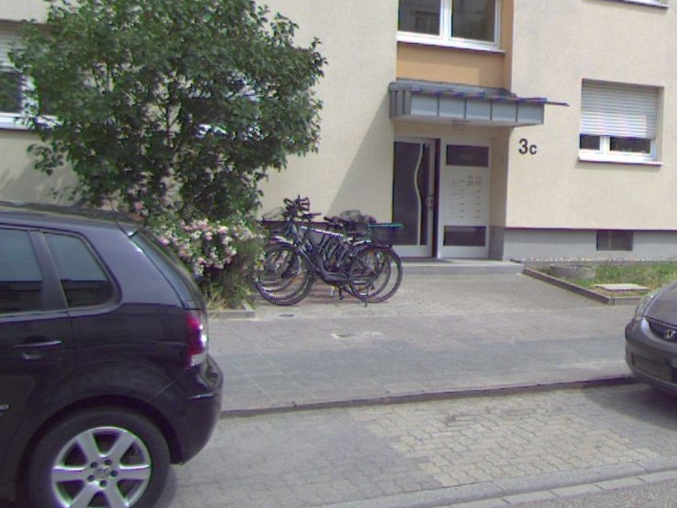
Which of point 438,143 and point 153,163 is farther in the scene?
point 438,143

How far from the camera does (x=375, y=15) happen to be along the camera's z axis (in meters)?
14.2

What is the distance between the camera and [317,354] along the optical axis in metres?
8.00

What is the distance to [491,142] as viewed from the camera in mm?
15368

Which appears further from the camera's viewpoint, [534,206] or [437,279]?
[534,206]

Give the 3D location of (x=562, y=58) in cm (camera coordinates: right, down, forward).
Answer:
(381, -323, 1498)

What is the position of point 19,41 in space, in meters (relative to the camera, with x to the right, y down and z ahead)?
(-3.43, -2.26, 10.86)

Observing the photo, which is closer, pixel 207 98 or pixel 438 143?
pixel 207 98

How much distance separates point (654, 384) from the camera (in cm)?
706

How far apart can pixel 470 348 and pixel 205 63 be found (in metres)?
4.32

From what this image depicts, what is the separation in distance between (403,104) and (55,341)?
9953 millimetres

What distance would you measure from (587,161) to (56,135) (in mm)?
8415

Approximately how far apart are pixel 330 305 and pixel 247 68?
2.89 metres

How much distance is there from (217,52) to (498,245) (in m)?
6.67

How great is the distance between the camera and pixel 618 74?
15328mm

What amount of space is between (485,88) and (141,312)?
9.92m

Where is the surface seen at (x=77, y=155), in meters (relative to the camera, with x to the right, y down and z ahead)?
(-2.94, -1.10, 11.28)

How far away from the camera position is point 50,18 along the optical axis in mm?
11118

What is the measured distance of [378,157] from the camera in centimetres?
1432

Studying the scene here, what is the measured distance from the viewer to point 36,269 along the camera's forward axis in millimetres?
4324

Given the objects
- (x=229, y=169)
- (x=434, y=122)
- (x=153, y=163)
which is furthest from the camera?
(x=434, y=122)

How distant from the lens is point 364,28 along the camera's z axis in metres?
14.1

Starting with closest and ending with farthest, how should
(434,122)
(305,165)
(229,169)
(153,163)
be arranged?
(153,163) → (229,169) → (305,165) → (434,122)
